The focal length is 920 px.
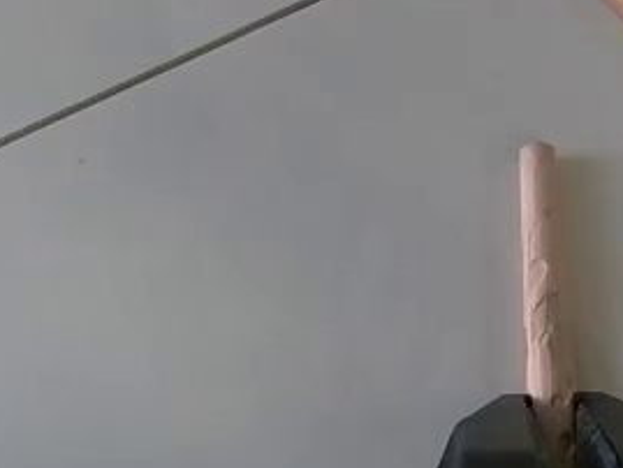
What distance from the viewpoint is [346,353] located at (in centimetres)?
10.8

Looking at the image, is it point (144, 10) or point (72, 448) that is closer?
point (72, 448)

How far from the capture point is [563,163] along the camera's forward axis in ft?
0.380

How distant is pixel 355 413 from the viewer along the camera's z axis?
0.343ft

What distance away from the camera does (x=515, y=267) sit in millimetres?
110

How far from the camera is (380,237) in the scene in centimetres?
11.5

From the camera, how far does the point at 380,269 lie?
0.371 feet

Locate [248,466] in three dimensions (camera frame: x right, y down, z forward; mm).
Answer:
(-7, 26, 104)

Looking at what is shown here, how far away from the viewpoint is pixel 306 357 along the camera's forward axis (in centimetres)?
10.9

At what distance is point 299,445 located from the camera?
0.104 metres

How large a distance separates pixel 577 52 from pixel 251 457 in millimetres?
69

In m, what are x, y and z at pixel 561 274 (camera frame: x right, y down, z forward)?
(0.030, 0.005, 0.108)

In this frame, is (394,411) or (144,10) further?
(144,10)

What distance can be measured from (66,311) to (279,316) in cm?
2.7

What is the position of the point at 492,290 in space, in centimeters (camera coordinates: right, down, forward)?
(2.2, 0.7, 10.9)

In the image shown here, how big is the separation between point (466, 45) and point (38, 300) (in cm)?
6.5

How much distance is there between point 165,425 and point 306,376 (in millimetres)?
17

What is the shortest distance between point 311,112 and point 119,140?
0.086 feet

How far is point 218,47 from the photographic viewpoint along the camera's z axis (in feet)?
0.447
